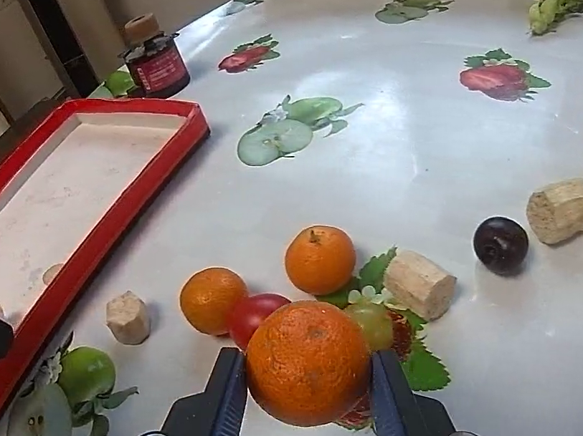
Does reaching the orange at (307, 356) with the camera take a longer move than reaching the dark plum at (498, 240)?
no
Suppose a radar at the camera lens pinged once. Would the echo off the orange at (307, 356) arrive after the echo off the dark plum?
no
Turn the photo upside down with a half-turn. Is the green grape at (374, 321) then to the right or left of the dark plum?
right
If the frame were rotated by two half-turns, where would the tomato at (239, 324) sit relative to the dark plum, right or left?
left
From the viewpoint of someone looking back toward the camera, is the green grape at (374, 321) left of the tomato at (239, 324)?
yes
